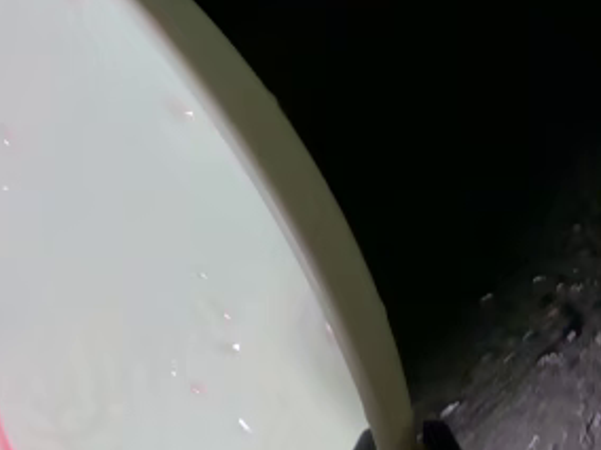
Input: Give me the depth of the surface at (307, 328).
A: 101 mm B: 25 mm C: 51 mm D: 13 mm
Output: A: 101 mm
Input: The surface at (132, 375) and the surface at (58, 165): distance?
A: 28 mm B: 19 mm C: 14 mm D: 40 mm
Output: D: 40 mm
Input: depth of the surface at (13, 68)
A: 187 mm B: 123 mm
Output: B: 123 mm
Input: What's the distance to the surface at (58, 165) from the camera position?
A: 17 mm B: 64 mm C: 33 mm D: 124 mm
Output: D: 124 mm
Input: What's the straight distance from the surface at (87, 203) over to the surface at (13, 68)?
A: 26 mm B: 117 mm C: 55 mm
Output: A: 26 mm
